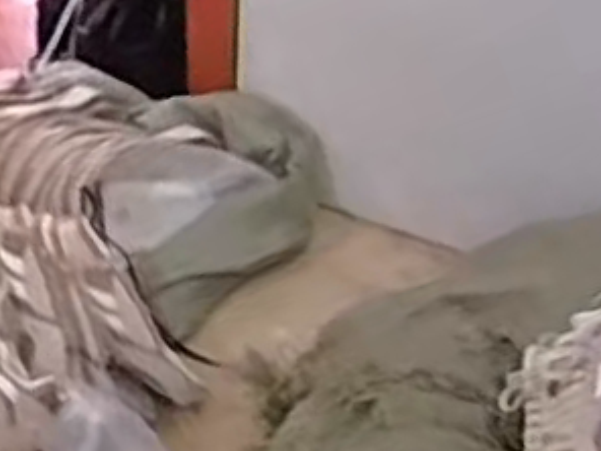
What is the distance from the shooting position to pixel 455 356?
1.142 metres

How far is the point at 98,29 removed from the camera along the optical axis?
172.3cm

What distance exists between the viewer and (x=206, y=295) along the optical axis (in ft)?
4.709

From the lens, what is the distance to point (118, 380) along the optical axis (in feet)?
4.228

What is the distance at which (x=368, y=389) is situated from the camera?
1.132 meters

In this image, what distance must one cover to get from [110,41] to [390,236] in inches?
19.04

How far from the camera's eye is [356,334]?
1235 mm

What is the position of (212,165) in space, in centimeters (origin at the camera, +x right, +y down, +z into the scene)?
(-11.2, -7.4, 148.8)

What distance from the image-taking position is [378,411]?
1.059 meters

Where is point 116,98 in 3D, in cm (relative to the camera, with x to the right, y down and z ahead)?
(-25.5, -17.4, 163.6)

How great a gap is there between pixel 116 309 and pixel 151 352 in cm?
6.0

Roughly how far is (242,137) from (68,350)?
1.419 feet

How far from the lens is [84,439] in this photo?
45.87 inches

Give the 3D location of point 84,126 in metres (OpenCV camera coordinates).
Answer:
(-0.279, -0.126, 1.522)

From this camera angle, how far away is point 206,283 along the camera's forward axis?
1.438 metres
